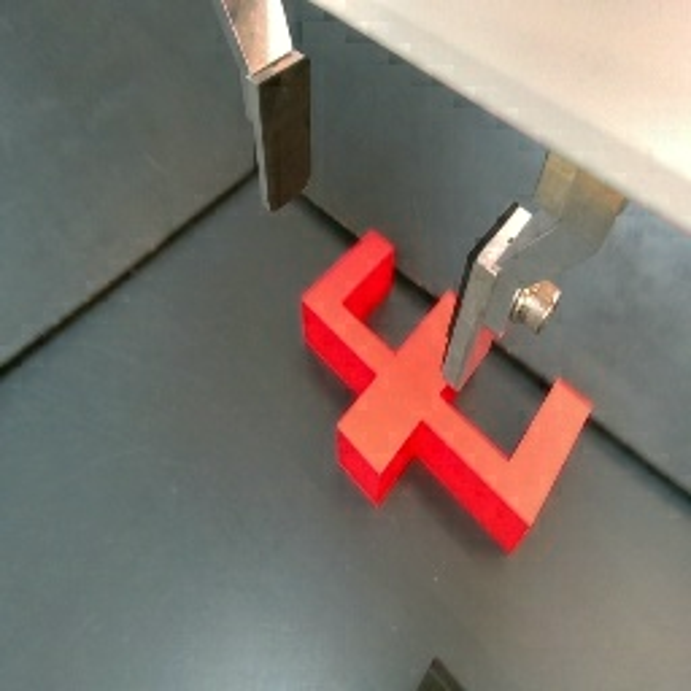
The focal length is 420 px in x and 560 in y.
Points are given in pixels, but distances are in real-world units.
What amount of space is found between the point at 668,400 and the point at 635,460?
0.03 m

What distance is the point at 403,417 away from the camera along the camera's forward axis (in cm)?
22.0

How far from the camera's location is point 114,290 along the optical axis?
0.31 metres

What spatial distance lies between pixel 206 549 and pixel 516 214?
0.617 feet

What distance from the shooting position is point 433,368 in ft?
0.77

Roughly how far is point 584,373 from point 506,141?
0.12 meters

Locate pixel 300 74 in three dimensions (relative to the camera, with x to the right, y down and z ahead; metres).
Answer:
(-0.013, -0.072, 0.148)

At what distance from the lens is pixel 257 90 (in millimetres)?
140

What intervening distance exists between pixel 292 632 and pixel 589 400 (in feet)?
0.63

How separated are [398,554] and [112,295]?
0.24m

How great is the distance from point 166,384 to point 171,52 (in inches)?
7.60

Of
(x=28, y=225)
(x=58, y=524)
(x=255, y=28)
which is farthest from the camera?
(x=28, y=225)

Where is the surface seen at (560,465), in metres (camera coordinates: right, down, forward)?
(0.110, 0.043, 0.207)

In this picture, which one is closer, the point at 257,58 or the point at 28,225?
the point at 257,58

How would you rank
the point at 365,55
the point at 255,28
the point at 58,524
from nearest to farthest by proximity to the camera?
the point at 255,28
the point at 58,524
the point at 365,55

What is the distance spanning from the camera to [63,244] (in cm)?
28.2

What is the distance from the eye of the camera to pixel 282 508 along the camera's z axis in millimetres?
229

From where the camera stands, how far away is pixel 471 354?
0.418ft

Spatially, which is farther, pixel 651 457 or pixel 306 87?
pixel 651 457

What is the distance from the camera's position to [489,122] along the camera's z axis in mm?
270

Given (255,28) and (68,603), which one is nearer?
(255,28)

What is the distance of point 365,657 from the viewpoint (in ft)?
0.64

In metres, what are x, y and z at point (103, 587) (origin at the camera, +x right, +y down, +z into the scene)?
(-0.117, 0.090, 0.210)
